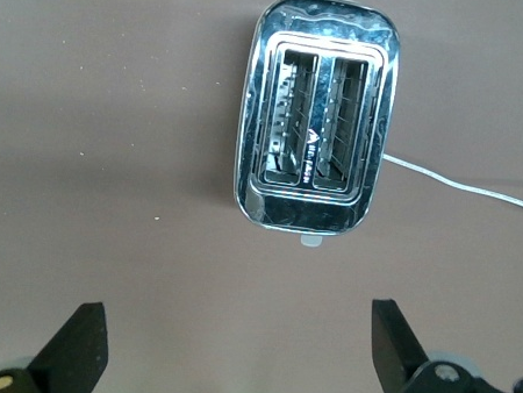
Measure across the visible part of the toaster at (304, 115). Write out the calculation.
True size ≈ 15.5 cm
Edge pixels: (242, 105), (387, 129)
Size in the image = √((387 − 242)² + (129 − 105)²) = 147 px
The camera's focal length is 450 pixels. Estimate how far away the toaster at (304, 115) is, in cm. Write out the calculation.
Distance from the camera = focal length × true size / size in the image = 450 × 15.5 / 147 = 47.4 cm
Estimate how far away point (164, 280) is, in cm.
68.2
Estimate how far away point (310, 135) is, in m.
0.474
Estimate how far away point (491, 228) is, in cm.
68.8
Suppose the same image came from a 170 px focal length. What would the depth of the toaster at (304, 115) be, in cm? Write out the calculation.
Distance from the camera = focal length × true size / size in the image = 170 × 15.5 / 147 = 17.9 cm
